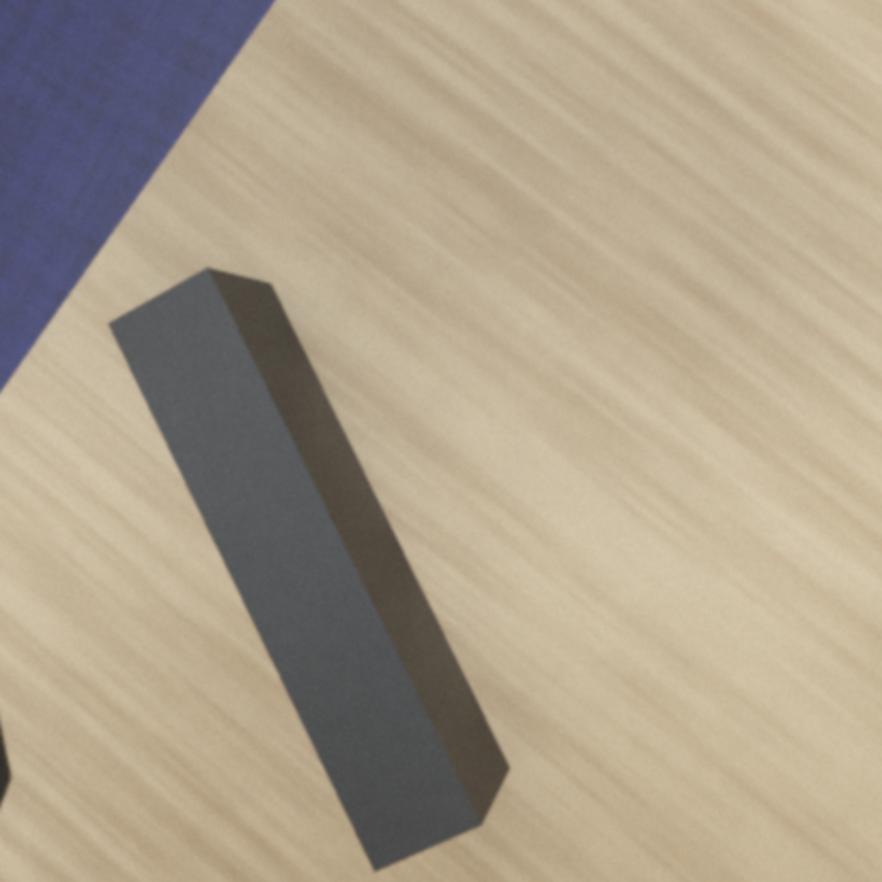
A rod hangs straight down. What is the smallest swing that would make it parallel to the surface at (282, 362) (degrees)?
0°.

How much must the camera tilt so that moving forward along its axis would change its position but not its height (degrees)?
79°.

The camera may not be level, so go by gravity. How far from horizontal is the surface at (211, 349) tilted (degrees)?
0°.

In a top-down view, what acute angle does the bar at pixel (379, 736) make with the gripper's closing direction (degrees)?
62°.

